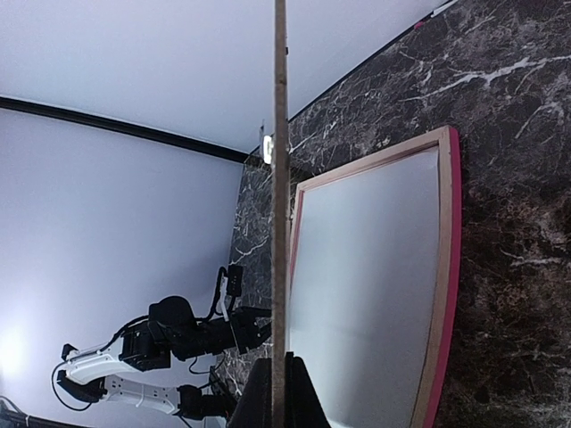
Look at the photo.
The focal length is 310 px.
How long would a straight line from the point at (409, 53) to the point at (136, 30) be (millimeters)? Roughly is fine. About 497 mm.
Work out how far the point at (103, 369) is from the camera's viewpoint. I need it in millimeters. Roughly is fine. About 448 mm.
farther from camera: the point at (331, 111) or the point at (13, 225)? The point at (13, 225).
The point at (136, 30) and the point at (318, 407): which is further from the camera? The point at (136, 30).
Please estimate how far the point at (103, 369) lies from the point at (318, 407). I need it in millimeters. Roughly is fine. About 560 mm.
